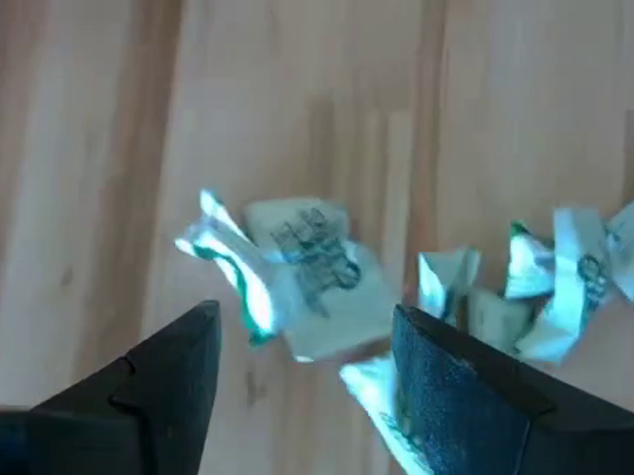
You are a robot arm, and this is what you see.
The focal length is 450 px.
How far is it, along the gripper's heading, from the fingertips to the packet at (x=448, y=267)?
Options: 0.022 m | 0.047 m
0.047 m
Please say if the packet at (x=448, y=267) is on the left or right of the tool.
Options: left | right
right
